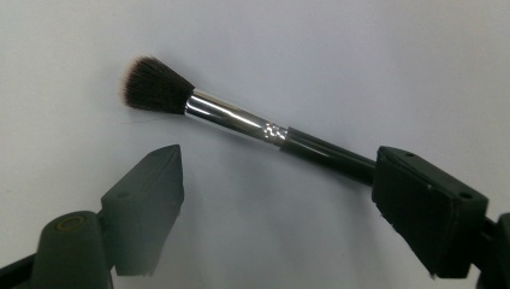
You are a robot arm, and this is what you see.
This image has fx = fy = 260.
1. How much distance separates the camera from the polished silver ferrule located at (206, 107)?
Depth: 11.5 cm.
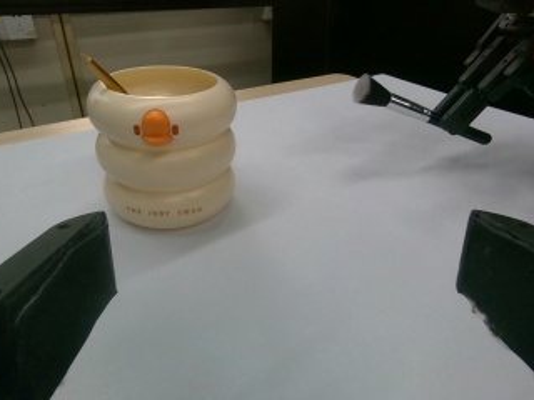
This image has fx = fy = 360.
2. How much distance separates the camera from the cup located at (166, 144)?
Depth: 22.2 cm.
